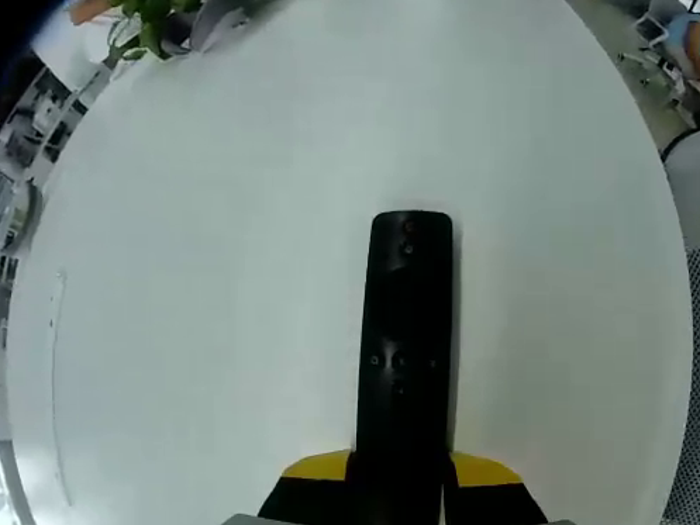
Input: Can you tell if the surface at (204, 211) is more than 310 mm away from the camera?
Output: no
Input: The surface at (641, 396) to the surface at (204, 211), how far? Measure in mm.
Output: 287
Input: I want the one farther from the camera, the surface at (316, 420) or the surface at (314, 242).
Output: surface at (314, 242)
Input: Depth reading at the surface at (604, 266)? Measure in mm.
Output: 115
